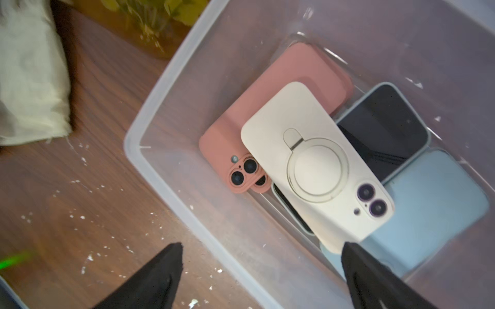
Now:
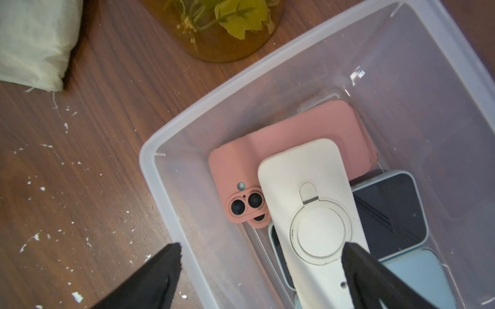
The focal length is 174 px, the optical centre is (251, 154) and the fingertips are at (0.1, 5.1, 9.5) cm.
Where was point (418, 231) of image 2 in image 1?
[419, 135]
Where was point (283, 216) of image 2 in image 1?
[277, 168]
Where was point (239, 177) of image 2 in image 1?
[230, 152]
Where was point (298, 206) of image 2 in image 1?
[287, 153]
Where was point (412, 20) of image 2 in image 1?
out of view
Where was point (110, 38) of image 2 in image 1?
[94, 73]
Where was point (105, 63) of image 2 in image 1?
[96, 95]
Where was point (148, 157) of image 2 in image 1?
[134, 152]
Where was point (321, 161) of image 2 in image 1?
[295, 105]
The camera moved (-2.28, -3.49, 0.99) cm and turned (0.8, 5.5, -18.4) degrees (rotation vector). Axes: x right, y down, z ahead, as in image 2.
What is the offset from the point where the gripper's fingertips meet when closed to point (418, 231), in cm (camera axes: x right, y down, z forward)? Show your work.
Same point in image 1: (419, 135)
Lens distortion: small, but non-square pixels can throw off triangulation
Depth by eye ~ 17.0 cm
Right of the camera ~ 16.4 cm
Down from the camera ~ 7.0 cm
From the fingertips = (right, down, depth) - fingertips = (16.4, 7.0, 17.0) - (0.1, 5.1, 9.5) = (16.3, 1.9, 7.5) cm
Is that point where the fingertips would close? no
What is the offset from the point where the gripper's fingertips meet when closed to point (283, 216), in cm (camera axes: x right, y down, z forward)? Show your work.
Same point in image 1: (277, 168)
Lens distortion: small
With the camera's turn undone = (277, 168) rotated by (-0.8, -5.5, 18.4) degrees = (254, 175)
Parallax in y = 175 - 216 = -41 px
Pixels from centre = 175 - 154 = 21 px
Depth = (focal length * move down - pixels from centre * move ahead) / parallax = (174 * (-3.49) - 21 * 0.99) / (-41) = (-607.26 - 20.79) / (-41) = -628.05 / (-41) = 15.3 cm
Right of the camera ~ 2.9 cm
Down from the camera ~ 5.1 cm
From the fingertips = (right, down, depth) - fingertips = (2.9, 5.1, 15.3) - (0.1, 5.1, 9.5) = (2.8, 0.0, 5.8) cm
Is that point where the fingertips would close? no
